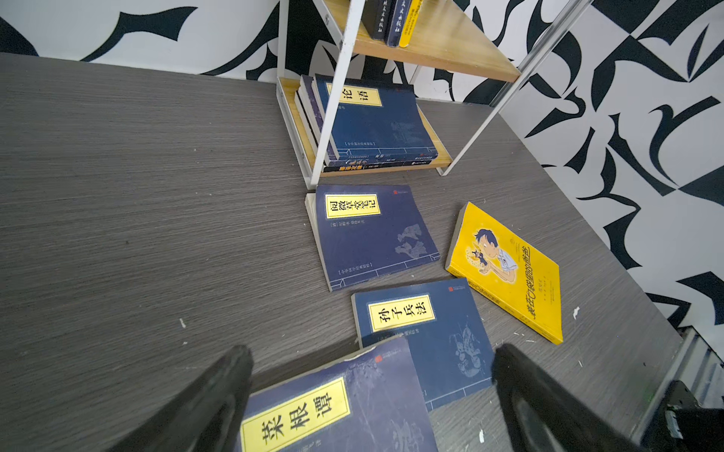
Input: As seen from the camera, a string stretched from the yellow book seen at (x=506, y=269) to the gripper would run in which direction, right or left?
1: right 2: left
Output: 2
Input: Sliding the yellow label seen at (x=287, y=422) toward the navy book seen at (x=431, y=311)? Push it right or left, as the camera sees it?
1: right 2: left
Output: 1
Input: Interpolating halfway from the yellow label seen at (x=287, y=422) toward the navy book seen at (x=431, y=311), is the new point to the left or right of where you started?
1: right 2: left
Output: 1
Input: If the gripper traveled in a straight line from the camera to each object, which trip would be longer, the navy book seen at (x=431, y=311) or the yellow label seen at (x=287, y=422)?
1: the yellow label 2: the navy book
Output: 2
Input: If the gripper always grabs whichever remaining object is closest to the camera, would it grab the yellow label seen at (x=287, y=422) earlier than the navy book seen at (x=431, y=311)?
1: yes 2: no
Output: 1
